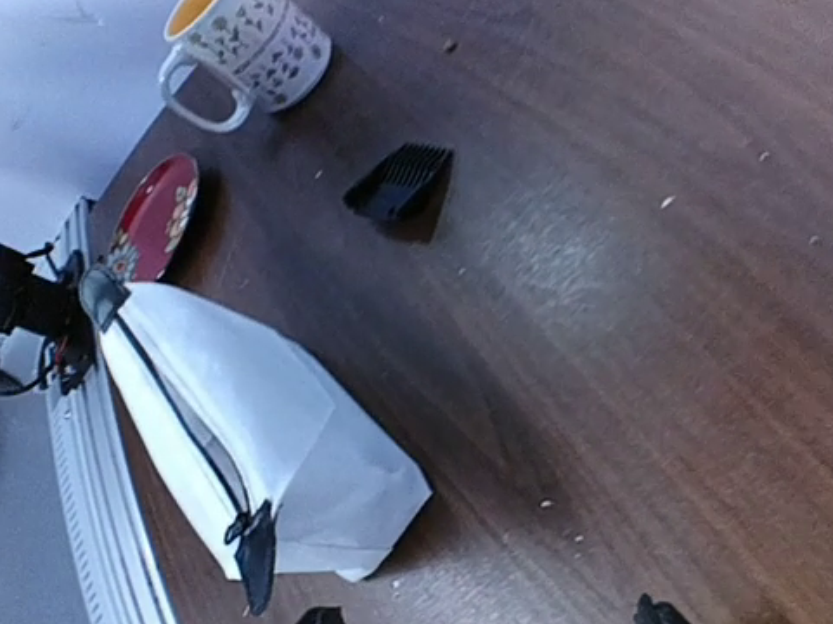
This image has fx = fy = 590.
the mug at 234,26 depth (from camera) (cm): 37.0
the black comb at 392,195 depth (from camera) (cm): 34.4
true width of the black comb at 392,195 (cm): 6.4
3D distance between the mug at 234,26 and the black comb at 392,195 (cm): 19.2
